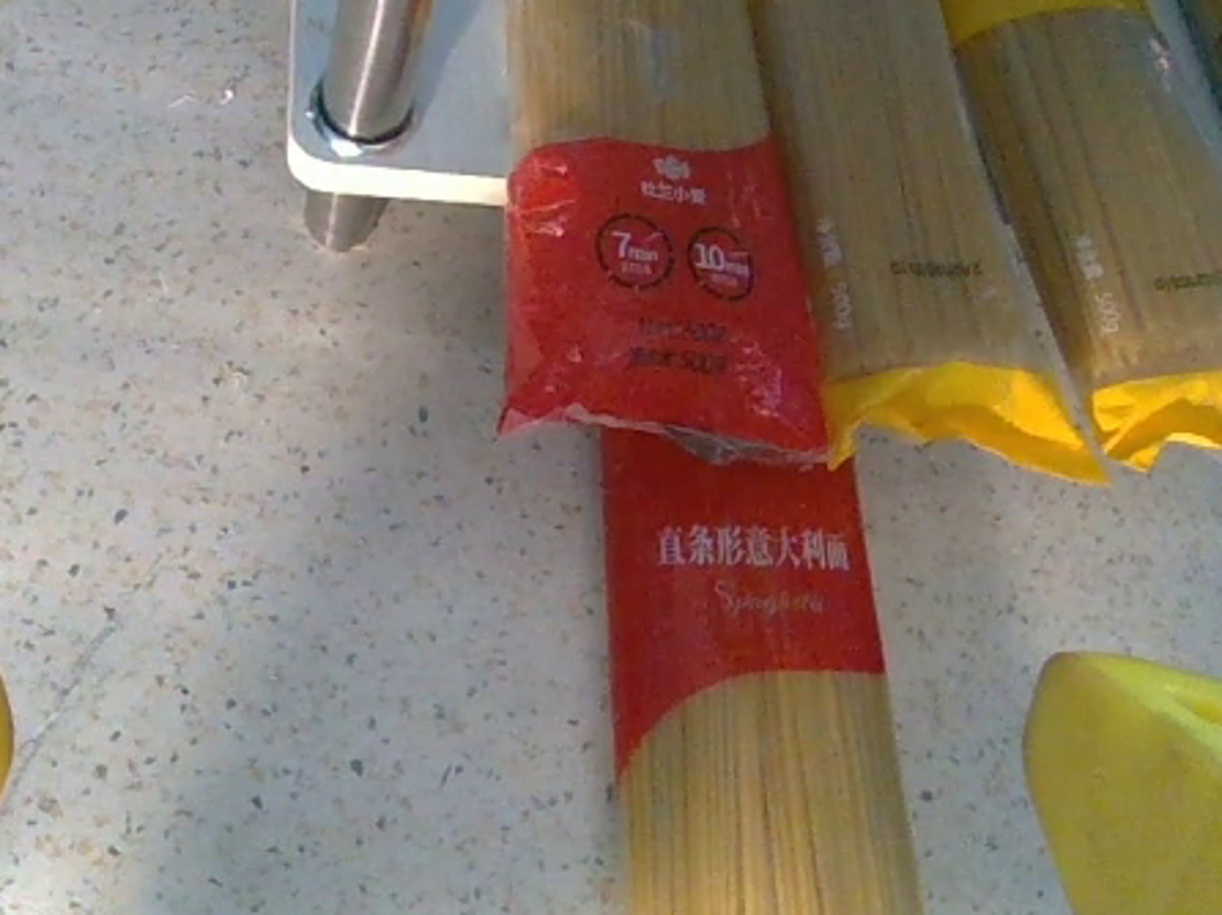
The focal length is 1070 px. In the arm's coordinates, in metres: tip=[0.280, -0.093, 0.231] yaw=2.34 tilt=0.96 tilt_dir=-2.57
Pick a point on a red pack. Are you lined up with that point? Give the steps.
Red pack: at (653, 275)
Where the gripper would land if lowered vertically: (285, 797)
Gap right in the image ~ 0.070 m
Gap up in the image ~ 0.119 m
Image right, in the arm's axes = (cos(yaw), sin(yaw)) = (cos(2.34), sin(2.34)) = (-0.696, 0.718)
Image up, in the arm's axes = (-sin(yaw), cos(yaw)) = (-0.718, -0.696)
Move = gap right * image right + gap up * image up = 0.070 * (-0.696, 0.718) + 0.119 * (-0.718, -0.696) = (-0.134, -0.033) m
Goal = tip + move = (0.280, -0.093) + (-0.134, -0.033) = (0.146, -0.126) m
Length of the move = sqrt((-0.134)**2 + (-0.033)**2) = 0.138 m
Lined up (within 0.02 m)? 0.138 >= 0.02, so no
